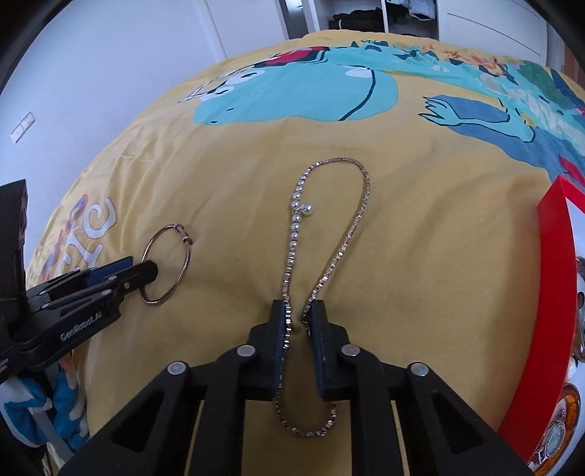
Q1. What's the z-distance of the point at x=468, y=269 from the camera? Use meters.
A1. Approximately 0.096 m.

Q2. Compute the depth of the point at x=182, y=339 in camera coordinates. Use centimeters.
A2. Looks like 11.6 cm.

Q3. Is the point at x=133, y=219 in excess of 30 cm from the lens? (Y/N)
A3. N

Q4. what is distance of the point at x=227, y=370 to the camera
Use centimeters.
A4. It's roughly 6.4 cm from the lens.

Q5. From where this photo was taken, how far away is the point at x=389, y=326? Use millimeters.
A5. Roughly 96 mm.

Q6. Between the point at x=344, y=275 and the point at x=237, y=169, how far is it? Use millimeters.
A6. That's roughly 125 mm.

